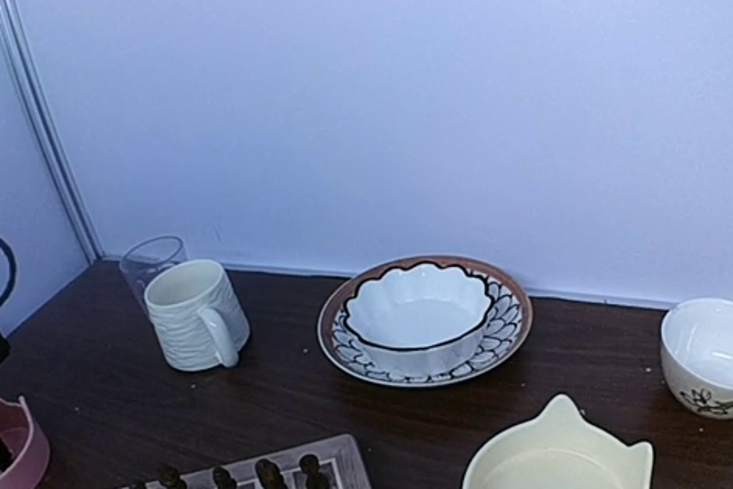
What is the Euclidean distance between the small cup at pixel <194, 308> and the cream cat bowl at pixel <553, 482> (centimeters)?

Somewhere around 36.1 cm.

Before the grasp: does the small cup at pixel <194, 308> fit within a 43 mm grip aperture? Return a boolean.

false

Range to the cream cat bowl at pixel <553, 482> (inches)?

It's roughly 13.8 in from the lens.

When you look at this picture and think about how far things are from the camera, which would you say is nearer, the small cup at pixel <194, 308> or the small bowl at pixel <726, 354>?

The small bowl, it seems.

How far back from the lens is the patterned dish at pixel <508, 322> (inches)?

Around 18.7 in.

